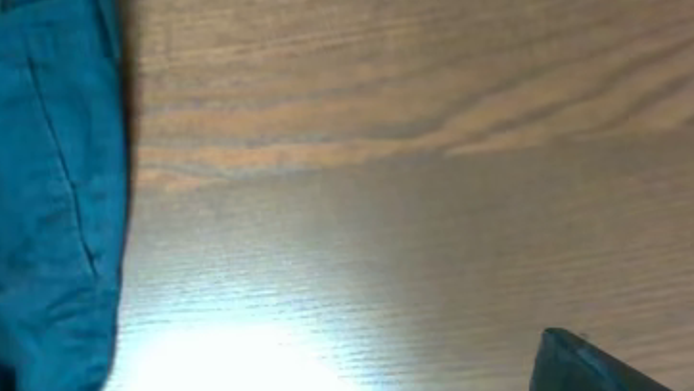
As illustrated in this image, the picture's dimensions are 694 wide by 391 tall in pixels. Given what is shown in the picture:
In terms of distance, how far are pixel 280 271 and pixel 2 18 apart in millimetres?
254

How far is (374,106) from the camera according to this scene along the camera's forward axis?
0.403m

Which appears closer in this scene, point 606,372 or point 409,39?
point 606,372

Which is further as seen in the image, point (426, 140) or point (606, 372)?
point (426, 140)

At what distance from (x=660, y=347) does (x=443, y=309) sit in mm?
130

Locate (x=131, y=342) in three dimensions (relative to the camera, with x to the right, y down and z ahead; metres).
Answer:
(-0.146, 0.099, 0.411)

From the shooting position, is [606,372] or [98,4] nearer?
[606,372]

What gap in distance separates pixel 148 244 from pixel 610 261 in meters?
0.293

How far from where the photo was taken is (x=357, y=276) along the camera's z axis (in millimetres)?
410

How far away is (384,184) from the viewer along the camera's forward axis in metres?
0.406

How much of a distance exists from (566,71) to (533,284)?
0.439 feet

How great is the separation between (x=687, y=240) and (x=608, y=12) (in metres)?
0.147

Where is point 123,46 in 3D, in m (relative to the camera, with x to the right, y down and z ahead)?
(-0.150, -0.100, 0.398)

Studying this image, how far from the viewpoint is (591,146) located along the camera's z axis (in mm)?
407

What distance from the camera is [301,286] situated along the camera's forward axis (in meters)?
0.410

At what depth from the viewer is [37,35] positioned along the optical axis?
0.385 metres

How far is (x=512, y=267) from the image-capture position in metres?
0.411

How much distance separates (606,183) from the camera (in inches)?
16.07

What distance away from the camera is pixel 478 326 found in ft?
1.354

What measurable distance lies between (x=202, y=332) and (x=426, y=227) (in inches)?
6.38

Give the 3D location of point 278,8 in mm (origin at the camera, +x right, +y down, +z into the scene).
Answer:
(-44, -122, 399)
